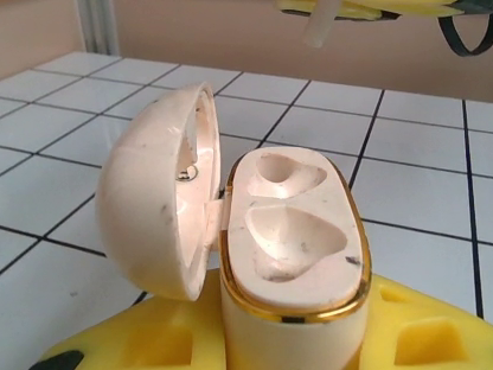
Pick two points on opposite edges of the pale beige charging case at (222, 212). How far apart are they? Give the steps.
True span ~ 4.7 cm
Edges: (136, 119), (355, 356)
Span in the image = sqrt((355 - 136)**2 + (356 - 119)**2) = 323 px
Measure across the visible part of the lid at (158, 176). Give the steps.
True span ~ 3.1 cm
Edges: (158, 100), (158, 294)
Span in the image = 294 - 100 = 194 px
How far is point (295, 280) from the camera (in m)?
0.06
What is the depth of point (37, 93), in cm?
59.5
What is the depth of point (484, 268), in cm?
31.7
